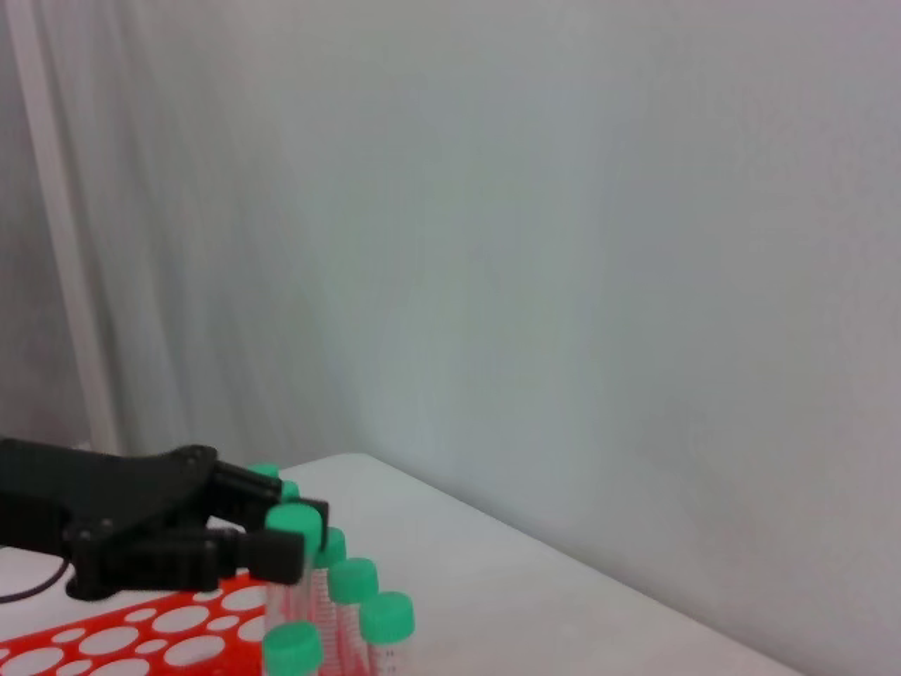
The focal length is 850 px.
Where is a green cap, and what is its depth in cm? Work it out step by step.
Location: (352, 576)
Endpoints: (328, 580), (377, 580)
Size in pixels = 377 − 328 = 49 px
Actual size ≈ 2.0 cm
Distance from the camera = focal length × actual size / size in pixels = 850 × 2.0 / 49 = 34.7 cm
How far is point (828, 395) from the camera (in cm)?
42.4
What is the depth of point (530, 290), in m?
0.590
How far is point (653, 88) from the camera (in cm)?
47.3
